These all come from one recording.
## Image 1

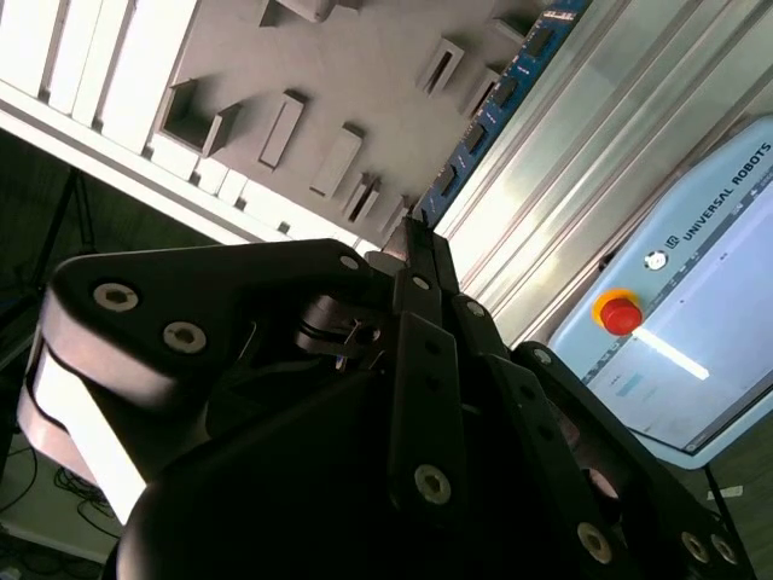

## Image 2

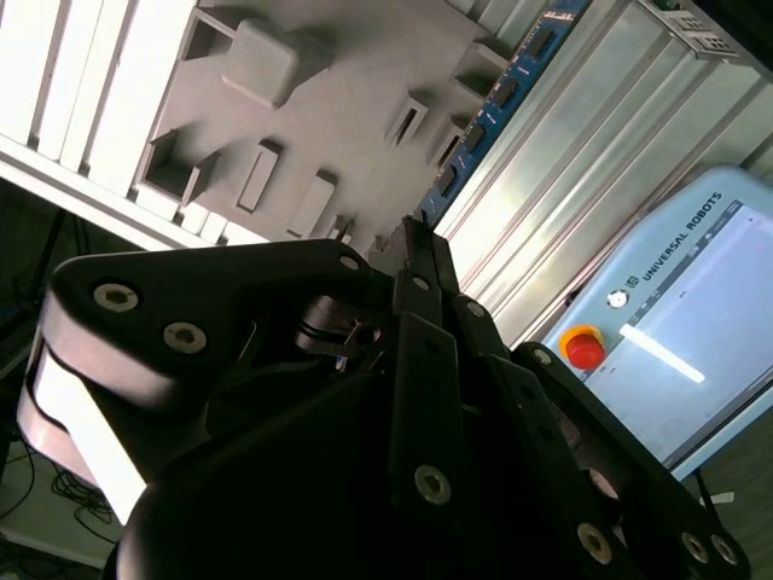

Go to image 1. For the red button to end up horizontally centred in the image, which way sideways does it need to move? left
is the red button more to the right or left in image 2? right
